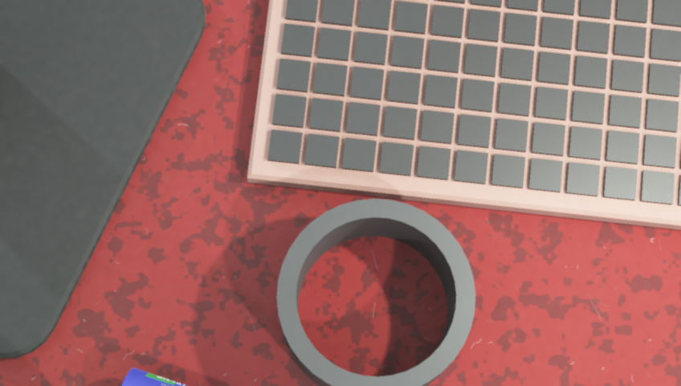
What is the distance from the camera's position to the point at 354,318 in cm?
71.0

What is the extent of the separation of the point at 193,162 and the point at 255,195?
36 mm

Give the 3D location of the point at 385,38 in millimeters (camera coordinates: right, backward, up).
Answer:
(23, -725, 80)

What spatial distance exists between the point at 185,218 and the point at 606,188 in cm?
21.5

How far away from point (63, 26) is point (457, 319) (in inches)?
10.12

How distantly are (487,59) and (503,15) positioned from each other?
2.7 centimetres

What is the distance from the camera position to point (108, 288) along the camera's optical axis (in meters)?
0.712

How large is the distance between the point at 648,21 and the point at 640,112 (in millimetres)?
51

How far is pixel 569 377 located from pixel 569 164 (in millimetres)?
107

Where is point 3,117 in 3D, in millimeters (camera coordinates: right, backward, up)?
(-173, -720, 39)

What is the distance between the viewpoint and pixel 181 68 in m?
0.729

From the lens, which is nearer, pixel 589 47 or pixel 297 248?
pixel 297 248

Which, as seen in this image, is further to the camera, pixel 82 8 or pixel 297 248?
pixel 82 8

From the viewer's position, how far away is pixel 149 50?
2.392ft

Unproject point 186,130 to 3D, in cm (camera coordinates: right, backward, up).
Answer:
(-8.0, -73.0, 3.2)

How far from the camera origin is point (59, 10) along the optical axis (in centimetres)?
73.3

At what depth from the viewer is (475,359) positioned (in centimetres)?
70.6

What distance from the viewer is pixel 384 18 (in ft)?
2.385

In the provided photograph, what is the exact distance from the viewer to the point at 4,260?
704 millimetres

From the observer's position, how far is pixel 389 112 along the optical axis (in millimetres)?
716
